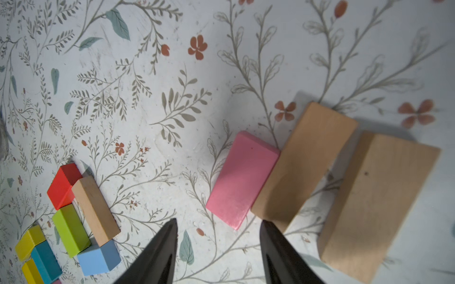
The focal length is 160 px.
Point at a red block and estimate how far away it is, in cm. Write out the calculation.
Pixel: (60, 194)
Edge pixels: (54, 207), (75, 165)
Apparent size = sqrt((75 - 54)^2 + (207 - 165)^2) = 47 px
Physical size: about 6.5 cm
Distance from the camera = focal length * physical size / apparent size = 160 * 6.5 / 47 = 22.1 cm
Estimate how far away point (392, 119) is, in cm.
8.5
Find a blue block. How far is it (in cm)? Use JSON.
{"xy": [48, 266], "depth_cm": 25.8}
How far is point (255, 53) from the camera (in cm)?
10.8
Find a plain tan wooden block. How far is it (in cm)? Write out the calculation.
Pixel: (391, 165)
Edge pixels: (338, 269), (403, 139)
Apparent size = sqrt((403 - 338)^2 + (269 - 139)^2) = 145 px
Physical size: about 7.4 cm
Distance from the camera = focal length * physical size / apparent size = 160 * 7.4 / 145 = 8.2 cm
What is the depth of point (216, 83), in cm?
12.1
